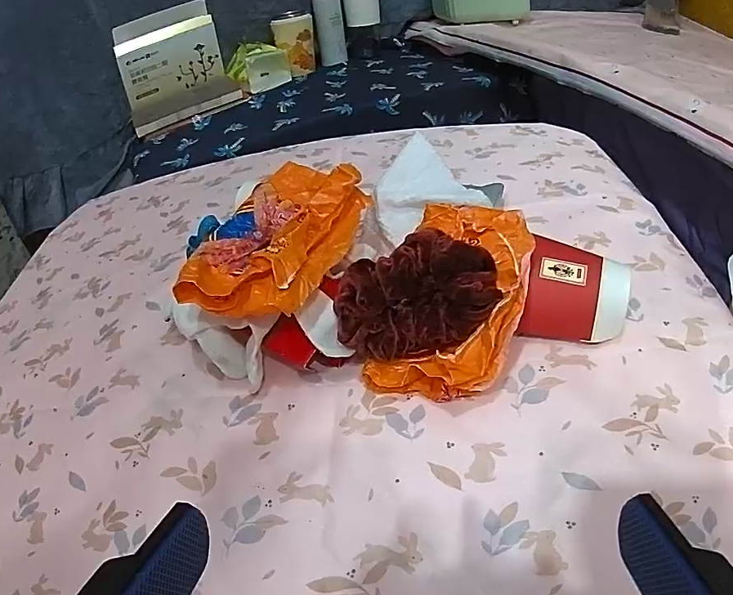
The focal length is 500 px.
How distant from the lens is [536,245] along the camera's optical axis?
0.956ft

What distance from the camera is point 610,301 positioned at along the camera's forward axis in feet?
0.867

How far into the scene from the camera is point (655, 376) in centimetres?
25.0

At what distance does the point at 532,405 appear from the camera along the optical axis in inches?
9.89

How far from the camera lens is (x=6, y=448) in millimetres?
287

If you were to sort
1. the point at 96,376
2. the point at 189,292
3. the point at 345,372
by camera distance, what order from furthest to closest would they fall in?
the point at 96,376
the point at 345,372
the point at 189,292

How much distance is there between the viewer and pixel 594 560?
181 millimetres

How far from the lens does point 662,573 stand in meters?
0.075

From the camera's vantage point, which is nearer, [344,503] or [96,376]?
[344,503]

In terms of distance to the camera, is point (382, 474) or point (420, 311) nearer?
point (382, 474)

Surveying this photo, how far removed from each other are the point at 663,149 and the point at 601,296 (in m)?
0.565

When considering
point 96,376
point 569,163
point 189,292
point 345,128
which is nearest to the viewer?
point 189,292

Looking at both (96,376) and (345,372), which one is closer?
(345,372)

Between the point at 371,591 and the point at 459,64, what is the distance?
3.141 ft

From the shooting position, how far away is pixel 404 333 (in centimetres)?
26.9

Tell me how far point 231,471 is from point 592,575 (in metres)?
0.187

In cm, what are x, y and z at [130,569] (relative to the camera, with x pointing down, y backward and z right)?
(4.9, -7.7, -4.6)

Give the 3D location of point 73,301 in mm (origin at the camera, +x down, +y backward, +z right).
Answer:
(-4, -418, -276)

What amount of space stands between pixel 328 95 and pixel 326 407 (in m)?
0.708

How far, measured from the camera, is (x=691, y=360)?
253mm

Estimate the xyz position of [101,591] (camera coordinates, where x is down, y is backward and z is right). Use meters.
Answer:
(0.050, -0.070, -0.049)

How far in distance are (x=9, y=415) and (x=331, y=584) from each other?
0.294 m

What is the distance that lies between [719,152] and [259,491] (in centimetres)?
55.6
